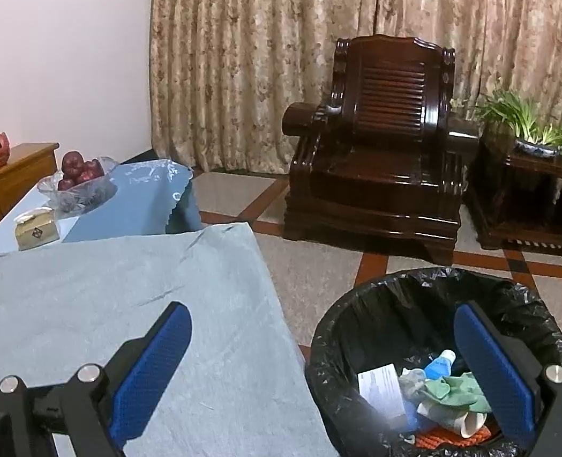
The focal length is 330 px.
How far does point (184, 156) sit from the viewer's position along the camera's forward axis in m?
2.549

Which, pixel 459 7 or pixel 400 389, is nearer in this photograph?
pixel 400 389

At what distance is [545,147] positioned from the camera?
115.1cm

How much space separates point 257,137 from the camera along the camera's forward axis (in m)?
2.325

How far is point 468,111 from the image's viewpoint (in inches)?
63.52

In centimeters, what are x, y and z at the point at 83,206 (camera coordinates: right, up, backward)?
(-55.4, 5.4, -80.1)

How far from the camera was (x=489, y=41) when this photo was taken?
1.400m

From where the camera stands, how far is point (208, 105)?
7.576 feet

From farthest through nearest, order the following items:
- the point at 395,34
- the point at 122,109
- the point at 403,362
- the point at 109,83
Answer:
1. the point at 122,109
2. the point at 109,83
3. the point at 395,34
4. the point at 403,362

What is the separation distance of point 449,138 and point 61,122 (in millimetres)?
2168

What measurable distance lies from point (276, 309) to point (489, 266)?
4.177ft

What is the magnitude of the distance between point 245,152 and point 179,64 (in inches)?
34.78

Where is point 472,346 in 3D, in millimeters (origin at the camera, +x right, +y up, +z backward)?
(60, -39, -88)

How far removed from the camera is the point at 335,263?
4.619ft

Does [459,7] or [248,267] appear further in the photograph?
[459,7]

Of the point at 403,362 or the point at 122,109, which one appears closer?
the point at 403,362

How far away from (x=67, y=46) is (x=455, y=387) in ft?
7.940

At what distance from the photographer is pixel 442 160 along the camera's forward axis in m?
1.250

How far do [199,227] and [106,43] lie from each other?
168.6 cm

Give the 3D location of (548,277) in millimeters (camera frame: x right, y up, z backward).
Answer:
(1235, -247, -1151)

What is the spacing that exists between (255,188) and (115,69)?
1402mm

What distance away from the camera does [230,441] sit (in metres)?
0.290

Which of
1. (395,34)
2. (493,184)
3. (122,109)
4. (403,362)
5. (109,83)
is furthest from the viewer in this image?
(122,109)
